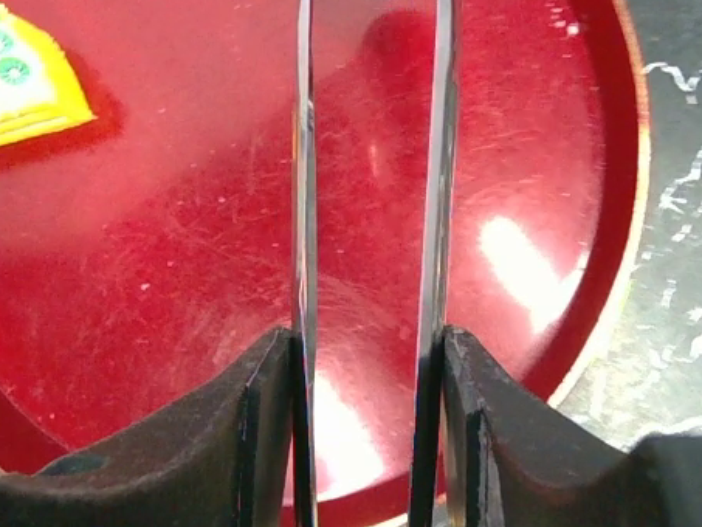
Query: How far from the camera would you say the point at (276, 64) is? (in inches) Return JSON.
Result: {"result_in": 10.8}
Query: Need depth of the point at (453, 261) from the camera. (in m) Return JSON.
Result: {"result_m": 0.260}
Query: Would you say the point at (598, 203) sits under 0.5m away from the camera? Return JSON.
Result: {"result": true}
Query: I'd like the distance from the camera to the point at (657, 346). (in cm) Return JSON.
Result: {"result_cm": 25.2}
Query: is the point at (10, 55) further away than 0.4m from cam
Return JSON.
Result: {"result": false}
